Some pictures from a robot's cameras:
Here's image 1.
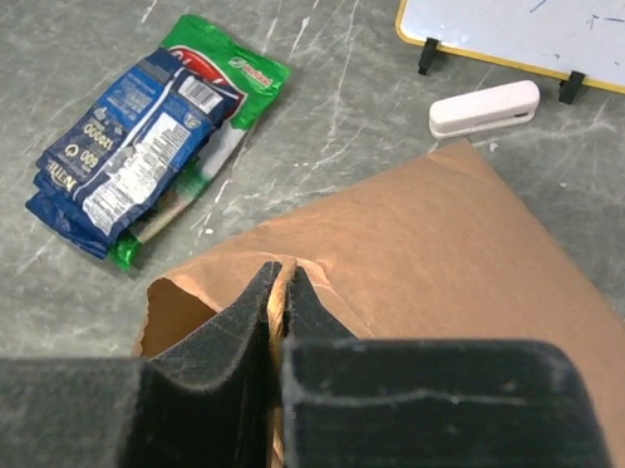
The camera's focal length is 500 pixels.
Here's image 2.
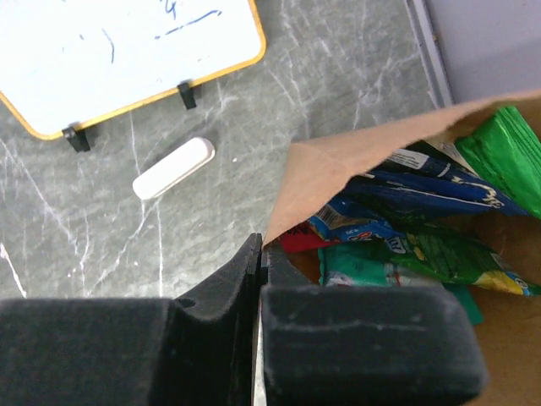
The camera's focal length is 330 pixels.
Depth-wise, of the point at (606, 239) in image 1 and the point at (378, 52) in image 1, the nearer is the point at (606, 239) in image 1.
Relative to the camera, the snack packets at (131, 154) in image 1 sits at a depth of 540 mm.
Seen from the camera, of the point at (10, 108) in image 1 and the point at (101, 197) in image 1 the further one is the point at (10, 108) in image 1.
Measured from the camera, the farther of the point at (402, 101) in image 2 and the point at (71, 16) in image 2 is the point at (402, 101) in image 2.
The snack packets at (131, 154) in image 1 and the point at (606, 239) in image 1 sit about 492 mm from each other.
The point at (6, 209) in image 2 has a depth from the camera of 434 mm.
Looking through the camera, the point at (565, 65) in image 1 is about 483 mm away.
